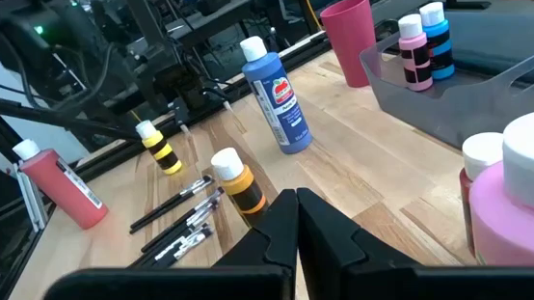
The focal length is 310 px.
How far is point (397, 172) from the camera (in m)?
0.340
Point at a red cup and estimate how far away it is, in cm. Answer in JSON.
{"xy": [346, 16], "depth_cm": 46.1}
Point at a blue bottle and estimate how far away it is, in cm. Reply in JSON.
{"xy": [262, 68], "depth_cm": 38.4}
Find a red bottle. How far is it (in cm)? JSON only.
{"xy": [48, 171], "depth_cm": 46.0}
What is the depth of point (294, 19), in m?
3.114
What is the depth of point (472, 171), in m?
0.190
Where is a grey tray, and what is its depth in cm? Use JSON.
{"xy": [511, 79], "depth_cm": 26.9}
